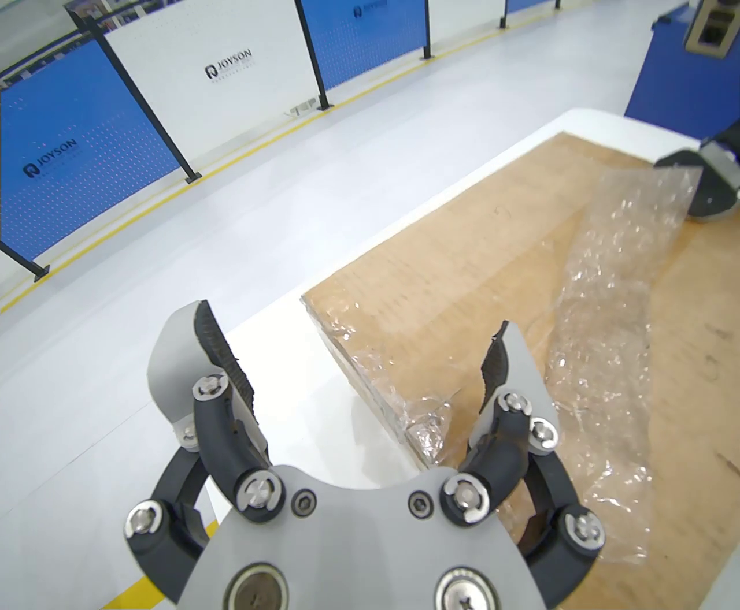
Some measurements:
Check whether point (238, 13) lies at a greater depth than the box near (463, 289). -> Yep.
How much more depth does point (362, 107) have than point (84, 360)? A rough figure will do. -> The gap is 120 centimeters.
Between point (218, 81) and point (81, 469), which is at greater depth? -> My answer is point (218, 81).
